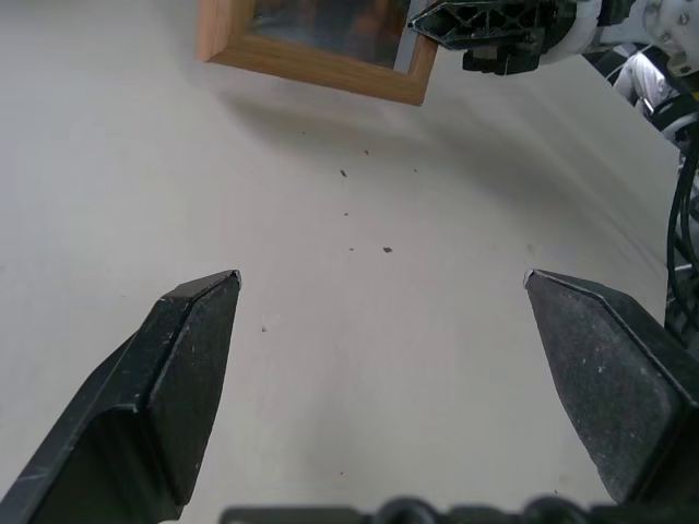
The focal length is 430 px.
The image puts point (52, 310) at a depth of 130 mm.
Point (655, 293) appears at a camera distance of 316 mm.
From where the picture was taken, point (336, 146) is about 237 mm away.
